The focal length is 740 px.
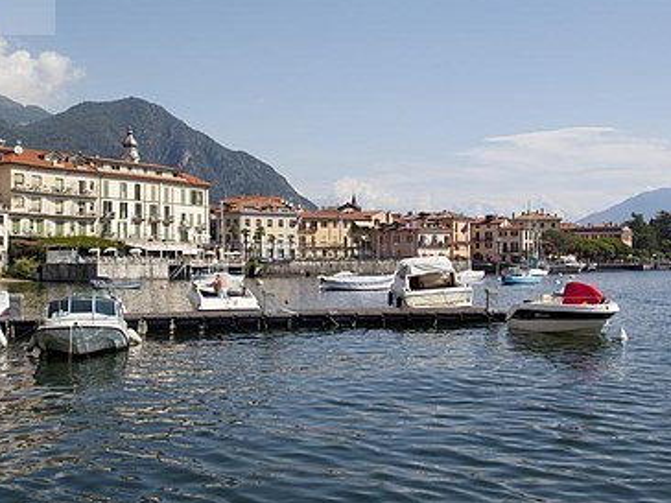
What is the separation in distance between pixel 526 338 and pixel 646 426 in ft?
60.5

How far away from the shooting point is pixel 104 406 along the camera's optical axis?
19339 mm

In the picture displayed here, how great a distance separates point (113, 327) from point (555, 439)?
60.6 ft

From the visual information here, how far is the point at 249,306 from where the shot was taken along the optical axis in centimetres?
4446

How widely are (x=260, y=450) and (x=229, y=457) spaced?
806 mm

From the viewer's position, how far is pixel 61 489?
12.2m

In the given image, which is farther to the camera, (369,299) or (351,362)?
(369,299)

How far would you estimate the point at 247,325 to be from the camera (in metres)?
38.7

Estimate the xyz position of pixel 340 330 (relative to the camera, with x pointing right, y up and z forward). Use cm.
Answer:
(24, -419, 3883)

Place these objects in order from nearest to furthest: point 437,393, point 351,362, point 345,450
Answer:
point 345,450 → point 437,393 → point 351,362

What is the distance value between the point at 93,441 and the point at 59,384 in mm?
7967

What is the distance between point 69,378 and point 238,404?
291 inches

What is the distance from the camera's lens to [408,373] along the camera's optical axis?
82.1 feet

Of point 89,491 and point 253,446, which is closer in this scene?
point 89,491

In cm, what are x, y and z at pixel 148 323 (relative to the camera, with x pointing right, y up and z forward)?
(-940, -363, 3705)

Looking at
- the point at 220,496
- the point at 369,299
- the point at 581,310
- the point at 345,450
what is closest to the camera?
the point at 220,496

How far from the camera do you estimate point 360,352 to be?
99.7 ft

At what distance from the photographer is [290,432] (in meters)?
16.3

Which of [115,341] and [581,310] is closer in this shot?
[115,341]

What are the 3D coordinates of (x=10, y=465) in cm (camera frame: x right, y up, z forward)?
(-601, -395, 1354)

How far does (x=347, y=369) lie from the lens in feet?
84.8

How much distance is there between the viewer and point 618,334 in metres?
37.6

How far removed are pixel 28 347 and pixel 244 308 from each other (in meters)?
16.6
